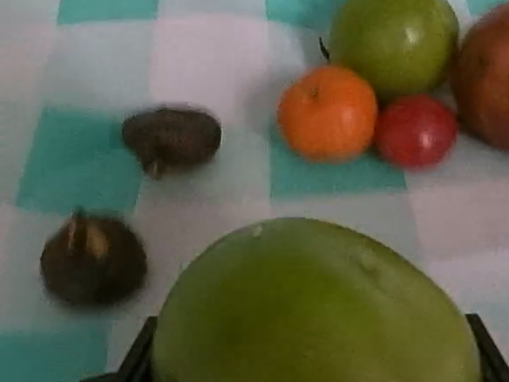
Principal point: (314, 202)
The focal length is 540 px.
Suppose the camera sits at the origin with axes x right, y up, z backward. Where, in inches, is the green apple?
1.2, 2.5, -8.4
